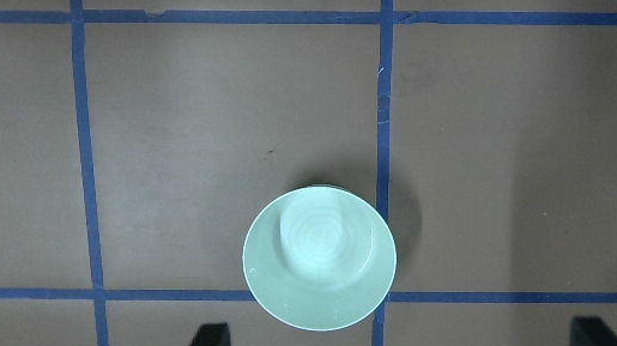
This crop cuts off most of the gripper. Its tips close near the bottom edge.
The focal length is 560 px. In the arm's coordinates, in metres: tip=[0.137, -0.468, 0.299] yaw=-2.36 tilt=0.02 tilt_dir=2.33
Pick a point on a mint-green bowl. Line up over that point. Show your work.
Mint-green bowl: at (320, 248)
Where the gripper would land: (371, 154)
Error right in the image ≈ -0.045 m
Error up in the image ≈ -0.082 m
Image right, in the arm's axes = (cos(yaw), sin(yaw)) = (cos(-2.36), sin(-2.36)) = (-0.710, -0.704)
Image up, in the arm's axes = (-sin(yaw), cos(yaw)) = (0.704, -0.710)
Move = error right · image right + error up · image up = -0.045 · (-0.710, -0.704) + (-0.082) · (0.704, -0.710) = (-0.026, 0.090) m
Target = tip + move = (0.137, -0.468) + (-0.026, 0.090) = (0.111, -0.378) m
Length of the move = √((-0.026)² + 0.090²) = 0.094 m
Already lined up (within 0.02 m)? 0.094 ≥ 0.02, so no
